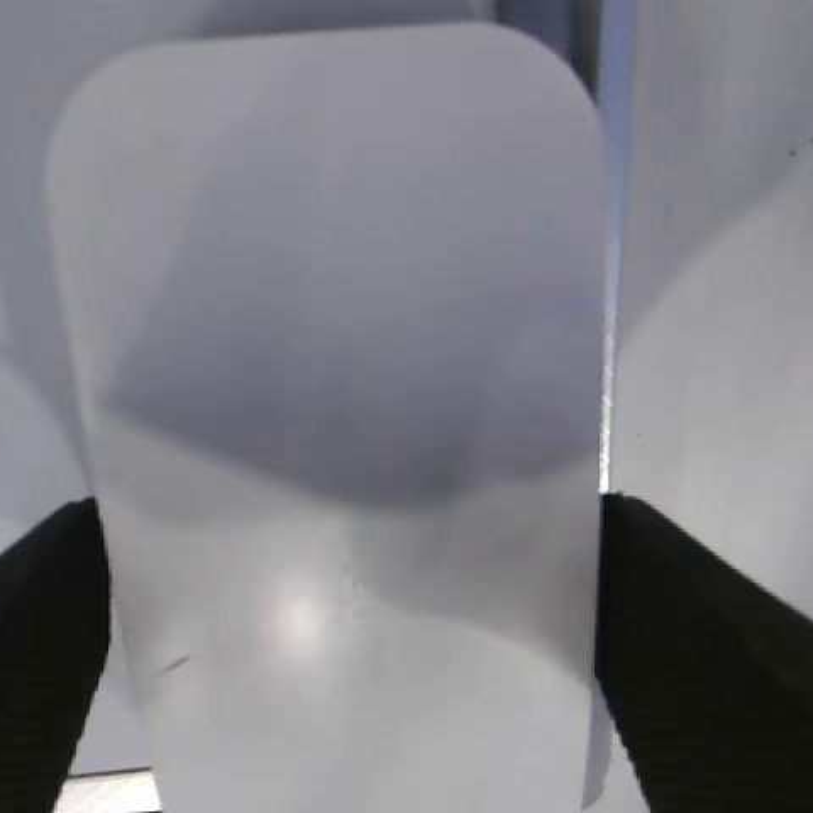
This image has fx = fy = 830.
**Tell the distance of the fingers tips to the white eraser at (337, 409).**
0.030 m

